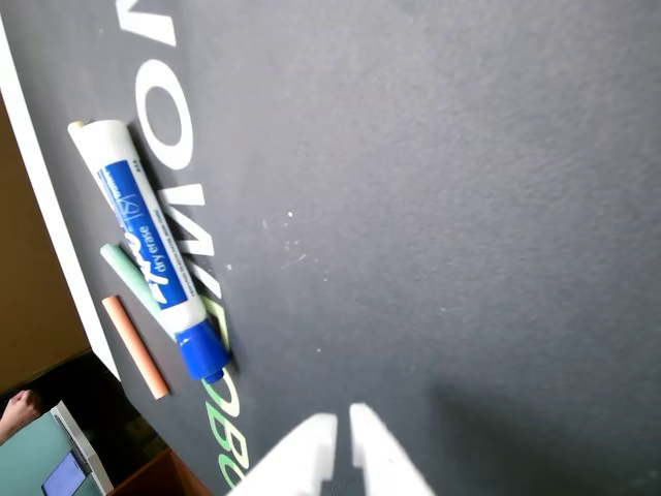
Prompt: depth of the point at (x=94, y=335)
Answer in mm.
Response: 369

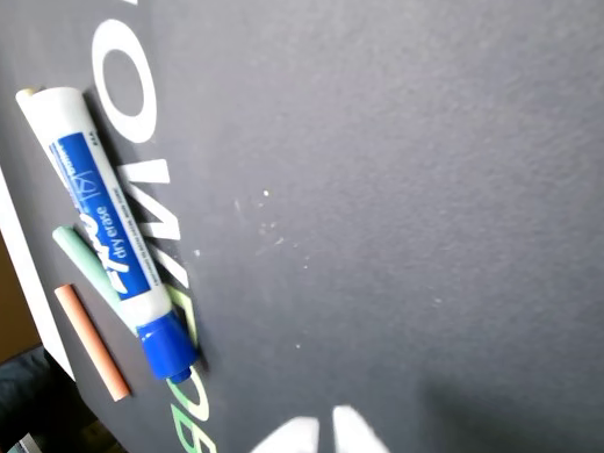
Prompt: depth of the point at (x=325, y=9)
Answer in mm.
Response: 79

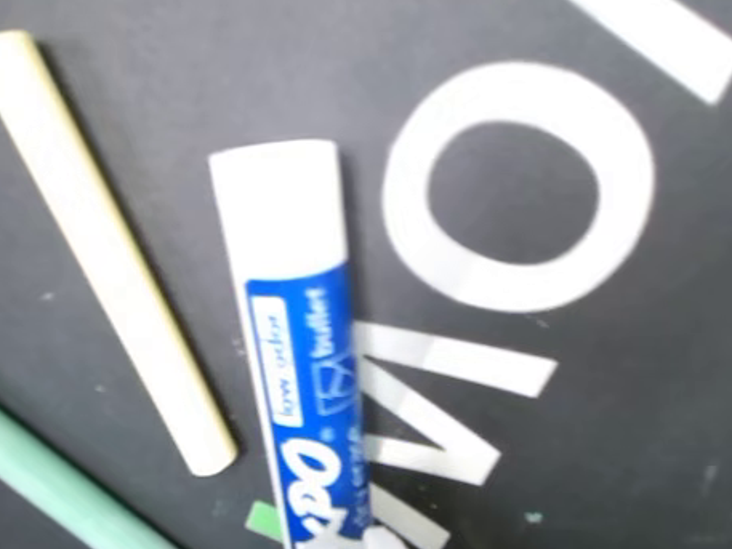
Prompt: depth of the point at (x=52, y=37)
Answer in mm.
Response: 89

